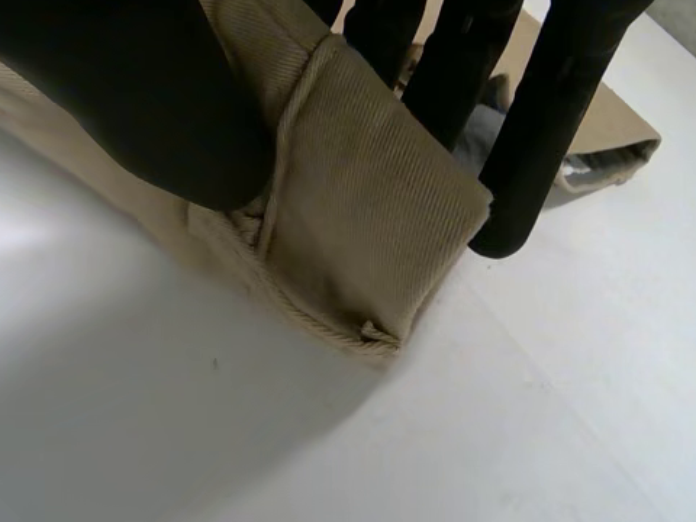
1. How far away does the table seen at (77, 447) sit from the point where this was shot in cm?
12.2 centimeters
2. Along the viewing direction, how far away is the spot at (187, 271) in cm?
15.8 centimeters
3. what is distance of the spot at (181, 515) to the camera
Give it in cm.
12.5 centimeters
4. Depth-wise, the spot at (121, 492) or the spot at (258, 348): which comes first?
the spot at (121, 492)
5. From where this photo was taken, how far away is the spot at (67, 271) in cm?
14.2 centimeters
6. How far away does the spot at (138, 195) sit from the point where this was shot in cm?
15.6 centimeters
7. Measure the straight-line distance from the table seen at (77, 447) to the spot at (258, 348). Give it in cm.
5.1 centimeters
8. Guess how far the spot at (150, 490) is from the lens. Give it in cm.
12.4 centimeters
